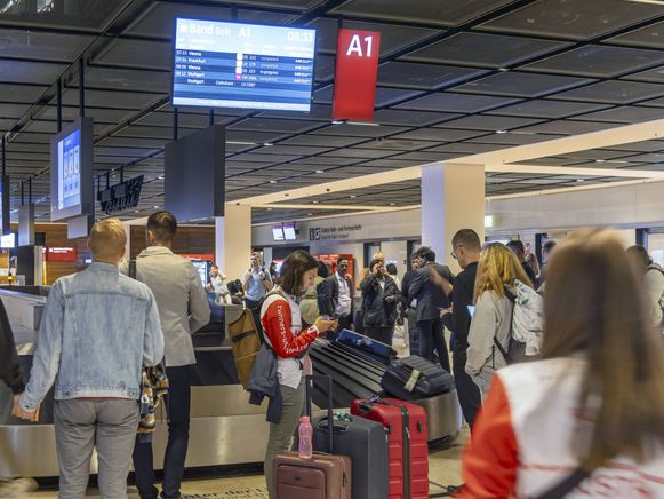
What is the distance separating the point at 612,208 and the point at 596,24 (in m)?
12.3

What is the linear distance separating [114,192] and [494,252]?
1180 centimetres

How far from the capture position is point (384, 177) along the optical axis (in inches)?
770

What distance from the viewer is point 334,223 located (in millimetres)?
30564

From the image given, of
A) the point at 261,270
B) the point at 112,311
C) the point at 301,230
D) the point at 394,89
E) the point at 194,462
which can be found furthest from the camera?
the point at 301,230

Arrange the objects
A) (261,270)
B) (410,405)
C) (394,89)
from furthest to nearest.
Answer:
(261,270)
(394,89)
(410,405)

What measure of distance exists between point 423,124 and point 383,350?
3841mm

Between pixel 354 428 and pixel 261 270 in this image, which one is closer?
pixel 354 428

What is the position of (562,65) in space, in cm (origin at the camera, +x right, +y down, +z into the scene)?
(208, -165, 843)

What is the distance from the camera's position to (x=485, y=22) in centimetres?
698

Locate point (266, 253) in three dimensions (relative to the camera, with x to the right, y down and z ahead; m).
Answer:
(-2.57, 0.16, 36.86)

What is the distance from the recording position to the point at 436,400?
7.95 meters

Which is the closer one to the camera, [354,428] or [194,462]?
[354,428]

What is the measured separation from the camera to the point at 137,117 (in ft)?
37.5

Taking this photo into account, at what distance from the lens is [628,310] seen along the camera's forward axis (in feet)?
5.19

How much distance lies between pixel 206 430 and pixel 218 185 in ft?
6.10

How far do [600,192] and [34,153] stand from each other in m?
11.0

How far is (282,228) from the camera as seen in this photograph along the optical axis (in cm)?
3452

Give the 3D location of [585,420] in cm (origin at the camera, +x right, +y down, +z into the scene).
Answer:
(42, 28, 155)

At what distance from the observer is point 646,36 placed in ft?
24.2

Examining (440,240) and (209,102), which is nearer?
(209,102)

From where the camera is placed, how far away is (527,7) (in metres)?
6.57

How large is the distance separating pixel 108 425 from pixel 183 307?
4.35 feet
